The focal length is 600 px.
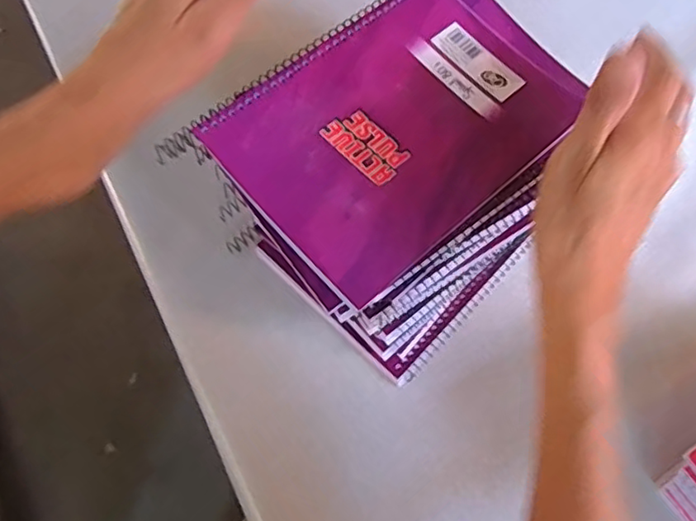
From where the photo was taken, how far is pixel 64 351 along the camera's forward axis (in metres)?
1.35

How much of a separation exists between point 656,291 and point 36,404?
1282 mm

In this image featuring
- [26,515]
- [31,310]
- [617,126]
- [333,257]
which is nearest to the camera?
[617,126]

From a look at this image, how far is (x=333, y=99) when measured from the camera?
364mm

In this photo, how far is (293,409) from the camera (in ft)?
1.39

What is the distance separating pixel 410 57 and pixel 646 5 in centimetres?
31.8

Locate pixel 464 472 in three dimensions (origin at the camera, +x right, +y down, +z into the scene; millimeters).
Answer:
(77, 140, 403)

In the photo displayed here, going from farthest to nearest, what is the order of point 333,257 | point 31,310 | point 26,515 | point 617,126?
point 31,310
point 26,515
point 333,257
point 617,126

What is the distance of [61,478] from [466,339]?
3.707ft

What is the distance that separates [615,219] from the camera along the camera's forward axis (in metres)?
0.27

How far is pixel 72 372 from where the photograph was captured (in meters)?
1.34

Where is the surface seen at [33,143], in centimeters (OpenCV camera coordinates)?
(-15.1, -5.7, 28.7)

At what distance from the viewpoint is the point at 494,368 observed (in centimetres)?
42.5

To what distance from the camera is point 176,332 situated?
1.475 feet

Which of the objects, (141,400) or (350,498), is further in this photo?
(141,400)

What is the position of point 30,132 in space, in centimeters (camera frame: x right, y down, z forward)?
(-15.2, -6.2, 28.7)

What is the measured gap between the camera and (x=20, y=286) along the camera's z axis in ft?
4.47

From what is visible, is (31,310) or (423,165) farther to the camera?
(31,310)

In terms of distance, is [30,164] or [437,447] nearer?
[30,164]

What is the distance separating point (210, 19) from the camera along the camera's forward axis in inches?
10.36

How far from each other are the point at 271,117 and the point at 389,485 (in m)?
0.25

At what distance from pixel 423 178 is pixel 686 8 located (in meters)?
0.39

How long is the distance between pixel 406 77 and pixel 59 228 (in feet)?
3.98
